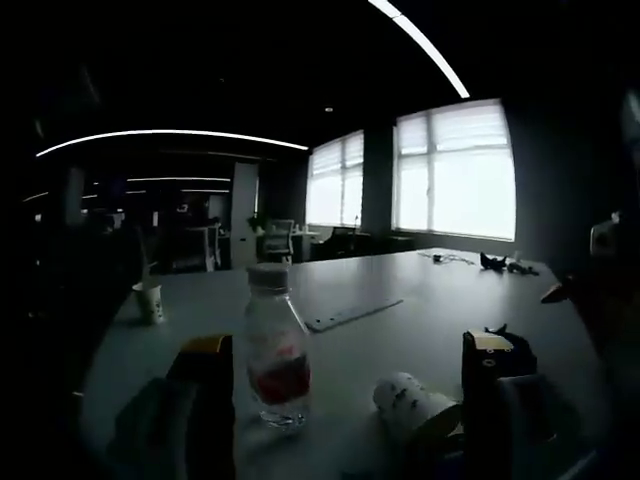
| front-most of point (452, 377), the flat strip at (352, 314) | Point (452, 377) |
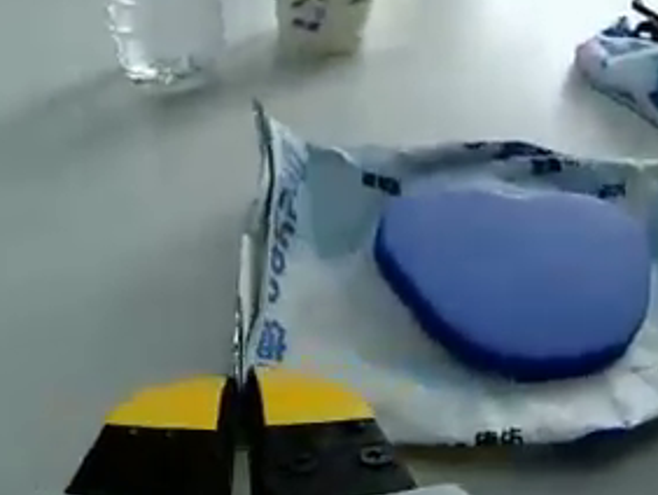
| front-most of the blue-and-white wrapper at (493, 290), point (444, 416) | Point (444, 416) |
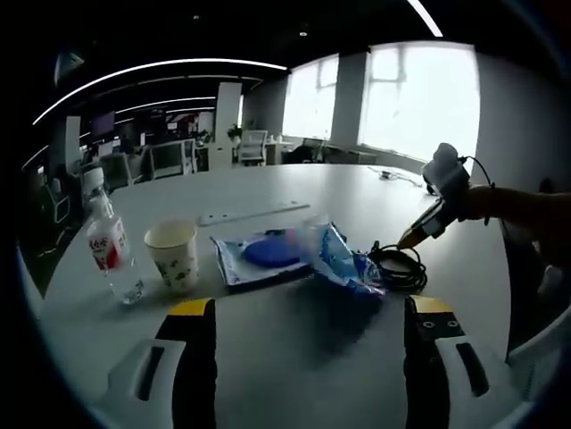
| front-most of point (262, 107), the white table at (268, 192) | The white table at (268, 192) |
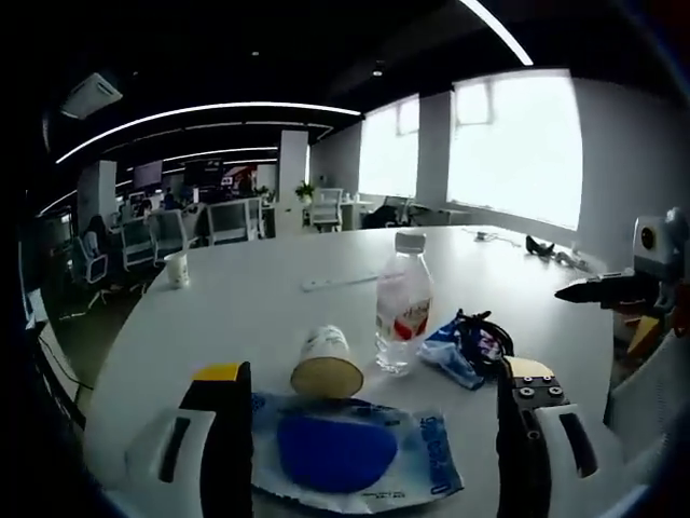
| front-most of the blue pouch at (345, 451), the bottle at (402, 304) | The blue pouch |
